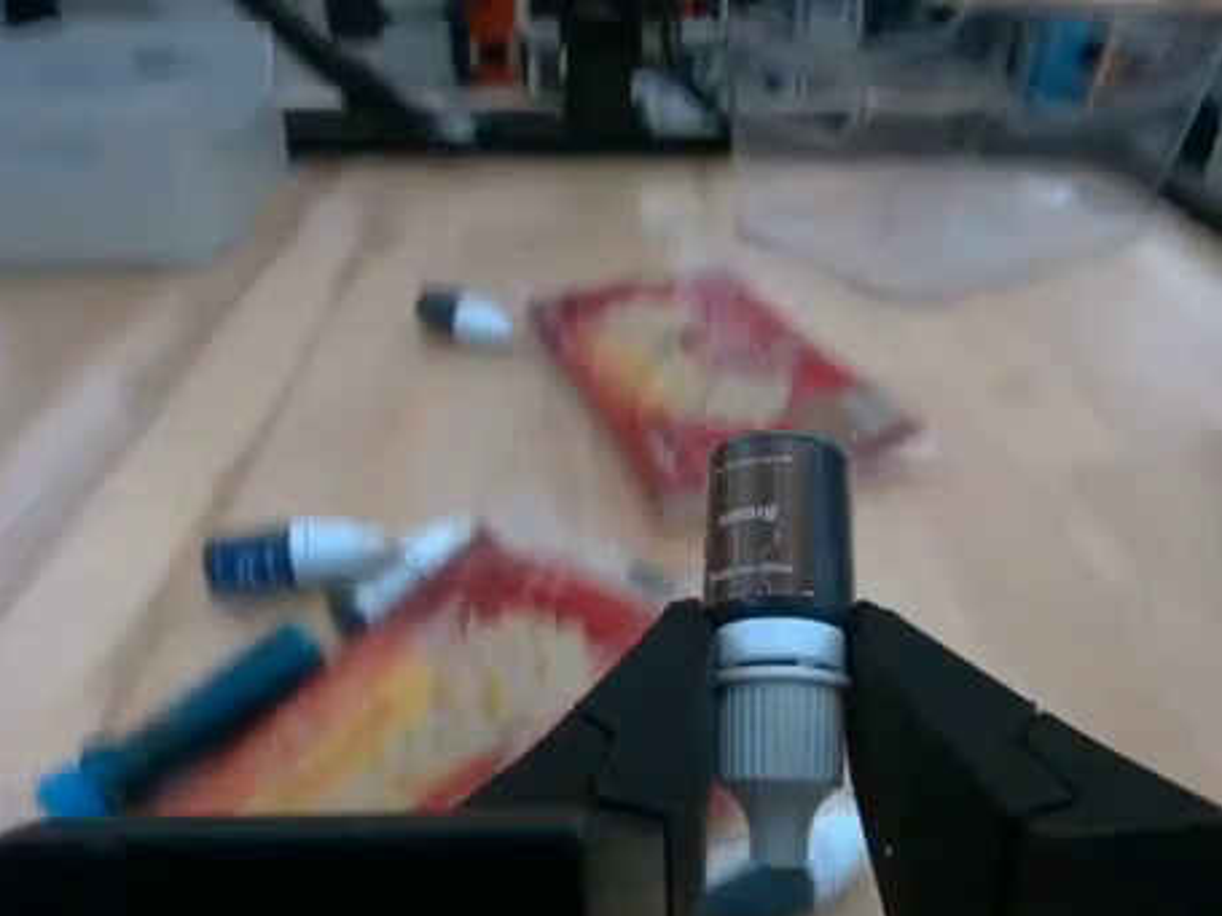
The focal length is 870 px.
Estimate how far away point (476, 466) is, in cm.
31.5
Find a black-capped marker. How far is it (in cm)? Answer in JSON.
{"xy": [772, 576], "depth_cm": 10.4}
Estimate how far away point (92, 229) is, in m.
0.428
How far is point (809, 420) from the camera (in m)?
0.318
